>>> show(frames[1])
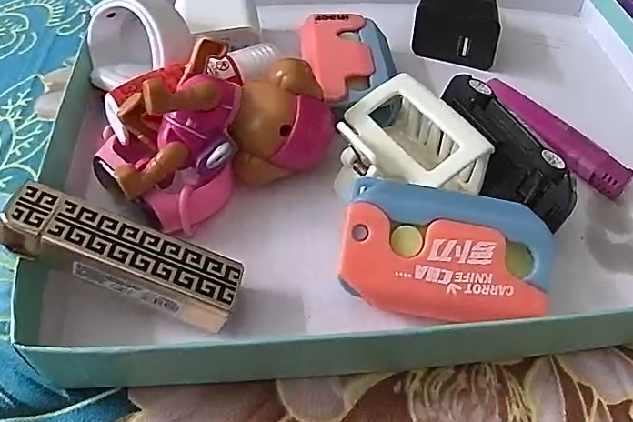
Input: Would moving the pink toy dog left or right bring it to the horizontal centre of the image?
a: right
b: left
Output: a
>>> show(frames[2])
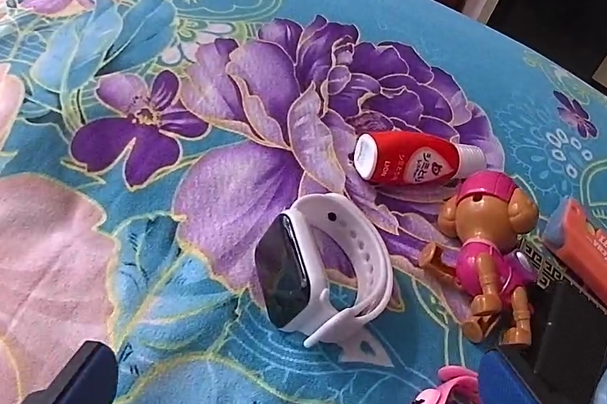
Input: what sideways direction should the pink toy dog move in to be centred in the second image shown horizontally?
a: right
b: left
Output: b
